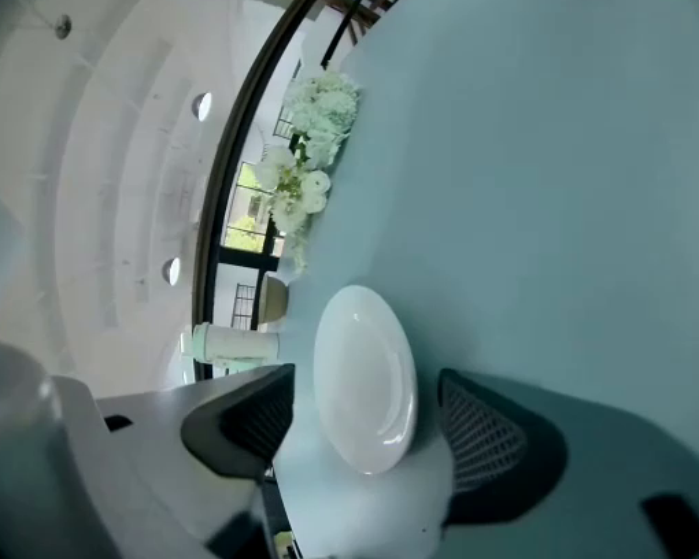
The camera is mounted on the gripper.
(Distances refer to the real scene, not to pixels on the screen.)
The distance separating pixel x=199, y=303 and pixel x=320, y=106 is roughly 0.733 m.
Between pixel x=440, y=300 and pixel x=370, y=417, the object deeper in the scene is pixel x=370, y=417.
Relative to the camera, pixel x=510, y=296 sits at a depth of 0.079 m.
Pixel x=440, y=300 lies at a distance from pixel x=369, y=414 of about 0.111 m.
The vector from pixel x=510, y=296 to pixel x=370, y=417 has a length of 0.138 m.
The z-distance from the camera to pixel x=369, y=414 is 0.151 m.
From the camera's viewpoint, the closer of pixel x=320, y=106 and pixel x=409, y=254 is pixel x=409, y=254.
